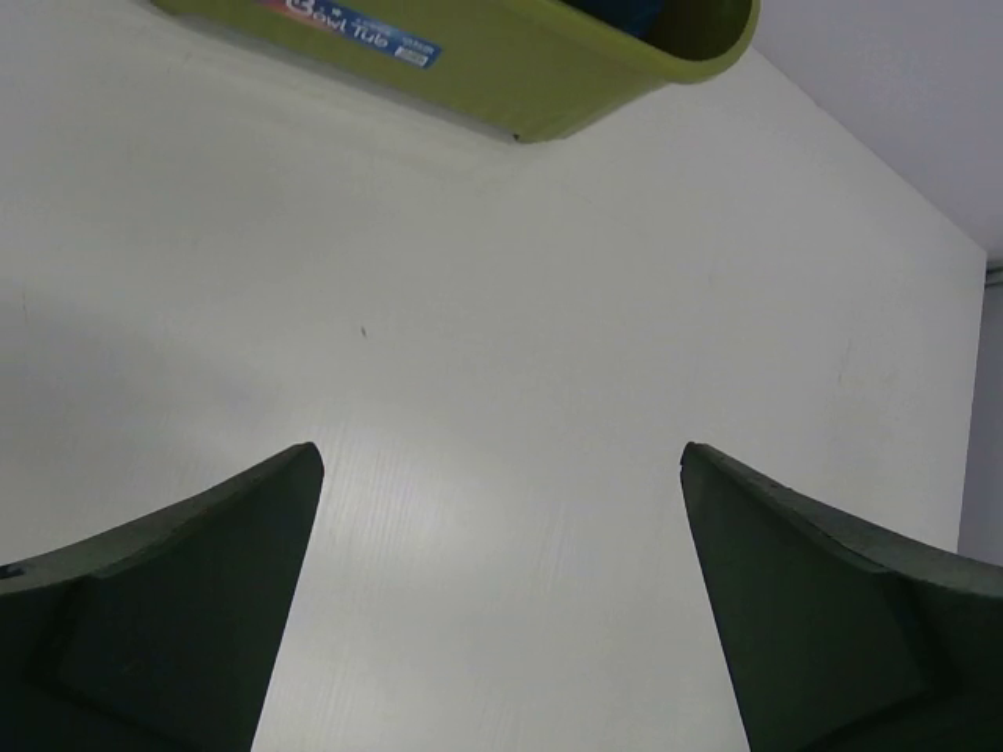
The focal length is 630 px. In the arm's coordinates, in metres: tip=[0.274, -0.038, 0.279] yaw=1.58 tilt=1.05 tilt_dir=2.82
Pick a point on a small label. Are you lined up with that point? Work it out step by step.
Small label: pixel (353, 32)
Spot straight below the gripper: (274, 448)
Error right in the image ≈ 0.022 m
Error up in the image ≈ 0.230 m
Image right, in the arm's axes = (cos(yaw), sin(yaw)) = (cos(1.58), sin(1.58)) = (-0.009, 1.000)
Image up, in the arm's axes = (-sin(yaw), cos(yaw)) = (-1.000, -0.009)
Move = error right * image right + error up * image up = 0.022 * (-0.009, 1.000) + 0.230 * (-1.000, -0.009) = (-0.230, 0.020) m
Goal = tip + move = (0.274, -0.038) + (-0.230, 0.020) = (0.044, -0.018) m
Distance to move = sqrt((-0.230)^2 + 0.020^2) = 0.231 m
Lined up (within 0.02 m)? 0.231 >= 0.02, so no
